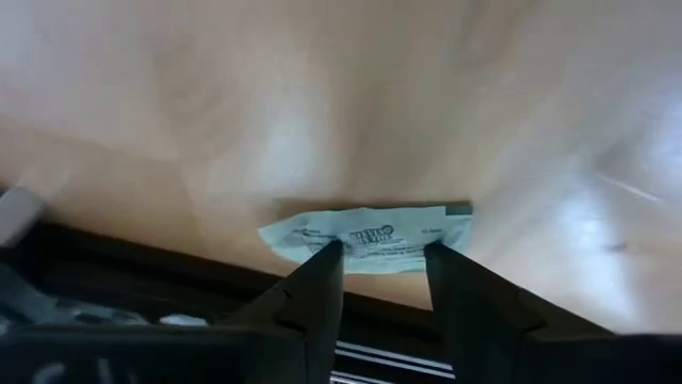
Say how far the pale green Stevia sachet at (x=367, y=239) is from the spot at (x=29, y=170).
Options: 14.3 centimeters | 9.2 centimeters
9.2 centimeters
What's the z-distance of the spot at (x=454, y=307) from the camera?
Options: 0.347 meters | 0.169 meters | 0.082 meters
0.082 meters
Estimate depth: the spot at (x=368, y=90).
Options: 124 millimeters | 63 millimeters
63 millimeters
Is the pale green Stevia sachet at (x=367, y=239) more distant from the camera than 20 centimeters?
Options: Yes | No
No
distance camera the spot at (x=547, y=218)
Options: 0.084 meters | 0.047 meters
0.084 meters
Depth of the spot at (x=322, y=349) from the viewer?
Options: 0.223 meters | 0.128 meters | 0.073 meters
0.073 meters
